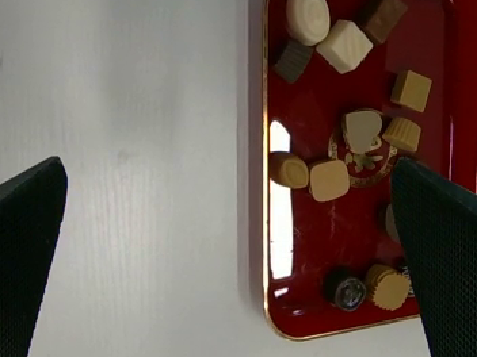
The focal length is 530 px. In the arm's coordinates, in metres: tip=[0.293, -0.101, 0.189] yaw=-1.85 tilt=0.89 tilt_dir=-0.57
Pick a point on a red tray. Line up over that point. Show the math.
Red tray: at (309, 235)
Going straight down, the gripper lands at: (133, 131)
Gap right in the image ≈ 0.116 m
Gap up in the image ≈ -0.073 m
Image right, in the arm's axes = (cos(yaw), sin(yaw)) = (cos(-1.85), sin(-1.85)) = (-0.276, -0.961)
Image up, in the arm's axes = (-sin(yaw), cos(yaw)) = (0.961, -0.276)
Move = gap right × image right + gap up × image up = 0.116 × (-0.276, -0.961) + (-0.073) × (0.961, -0.276) = (-0.102, -0.091) m
Target = tip + move = (0.293, -0.101) + (-0.102, -0.091) = (0.191, -0.192) m
Distance to move = √((-0.102)² + (-0.091)²) = 0.137 m
Already lined up (within 0.02 m)? 0.137 ≥ 0.02, so no
